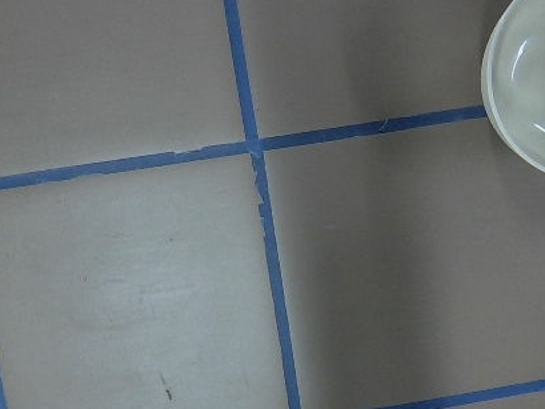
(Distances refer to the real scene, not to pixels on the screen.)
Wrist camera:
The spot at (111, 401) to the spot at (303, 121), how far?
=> 27.9 cm
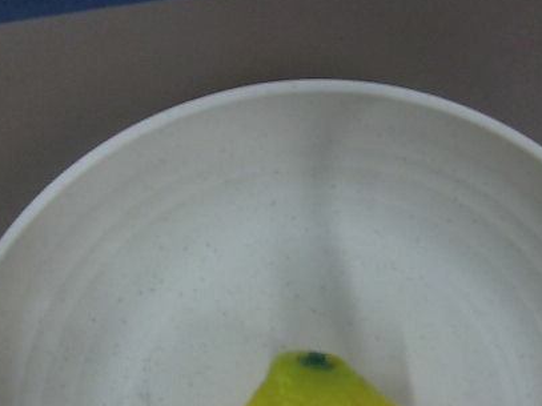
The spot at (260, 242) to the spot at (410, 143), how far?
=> 5.0 cm
